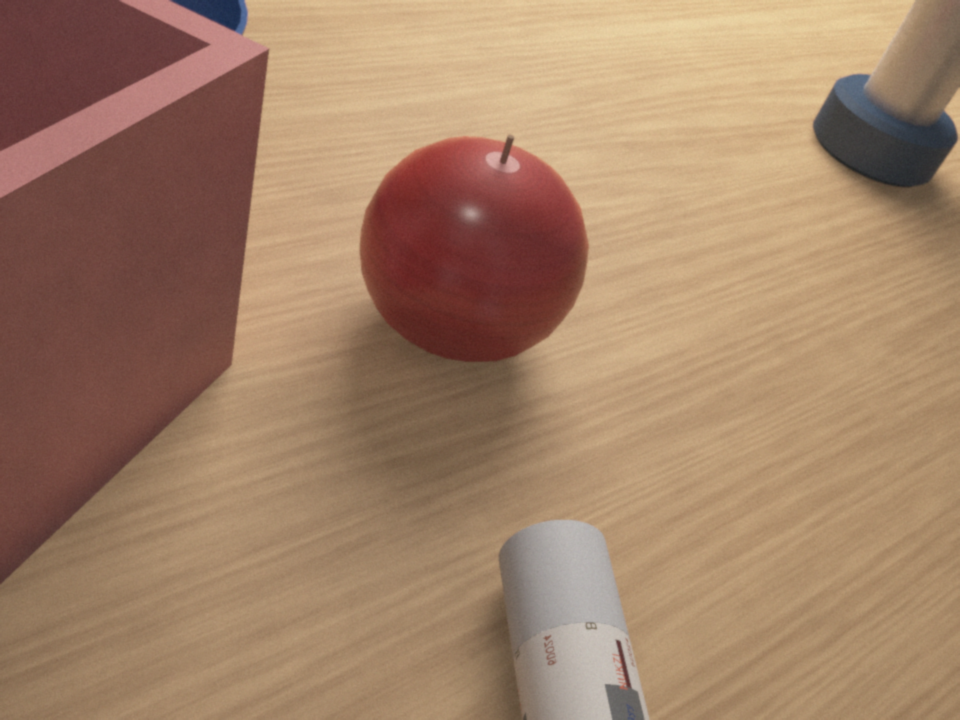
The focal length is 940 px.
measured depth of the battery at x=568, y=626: 0.251 m
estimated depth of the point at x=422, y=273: 0.312 m
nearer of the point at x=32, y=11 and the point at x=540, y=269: the point at x=32, y=11
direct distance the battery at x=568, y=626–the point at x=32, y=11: 0.223 m
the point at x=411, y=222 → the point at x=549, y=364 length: 0.092 m
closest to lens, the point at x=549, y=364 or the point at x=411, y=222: the point at x=411, y=222
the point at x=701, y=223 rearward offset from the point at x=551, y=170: 0.146 m
